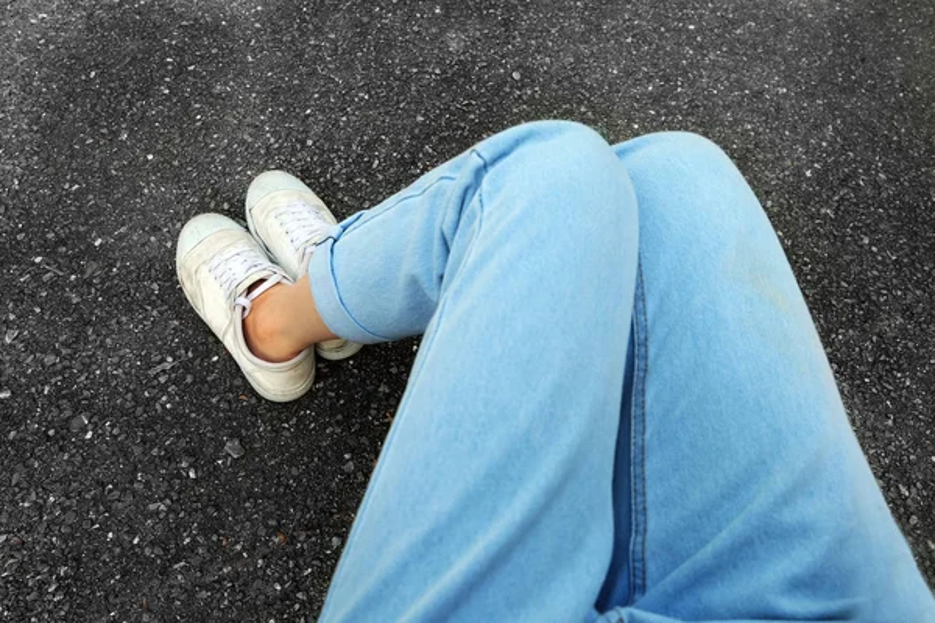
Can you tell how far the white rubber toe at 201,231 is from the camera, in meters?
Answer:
1.238
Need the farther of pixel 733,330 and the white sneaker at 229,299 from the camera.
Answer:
white sneaker at 229,299
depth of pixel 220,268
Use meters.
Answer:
1.174
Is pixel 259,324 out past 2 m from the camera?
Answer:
No.
